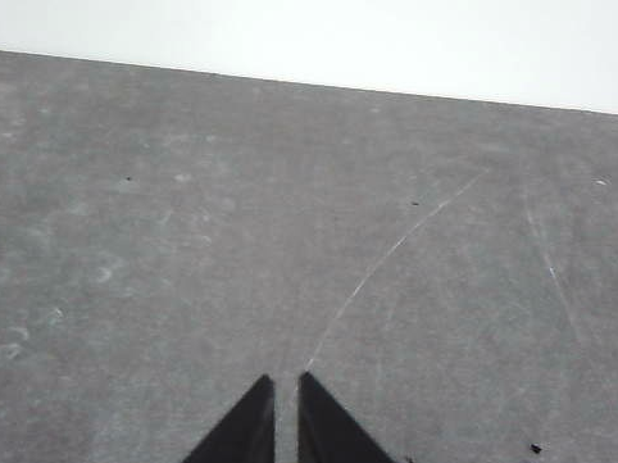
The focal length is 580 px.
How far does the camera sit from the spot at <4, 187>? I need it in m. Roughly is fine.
approximately 0.41 metres
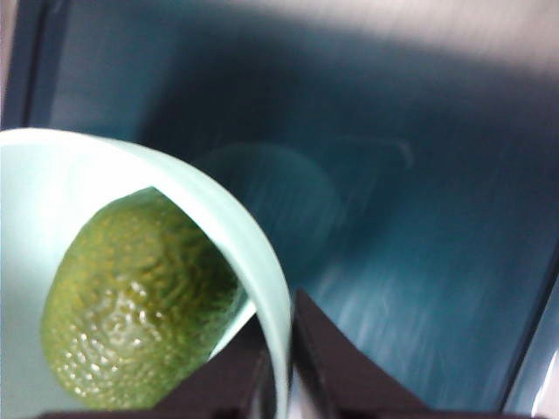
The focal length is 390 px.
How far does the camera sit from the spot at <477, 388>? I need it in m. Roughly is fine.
approximately 0.17 metres
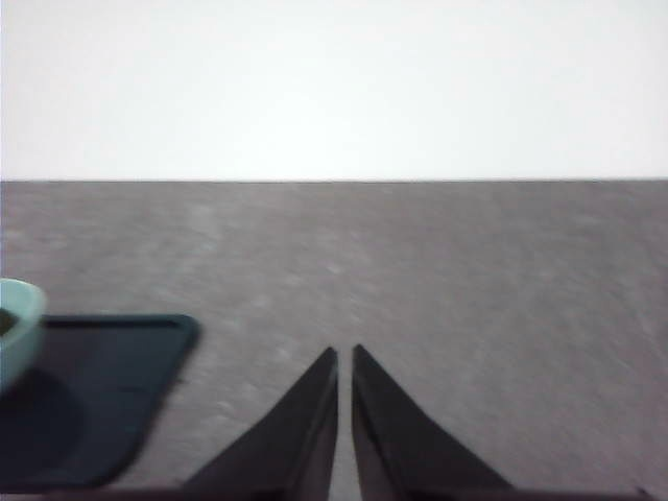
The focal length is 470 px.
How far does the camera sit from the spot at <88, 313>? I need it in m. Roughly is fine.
approximately 0.43 metres
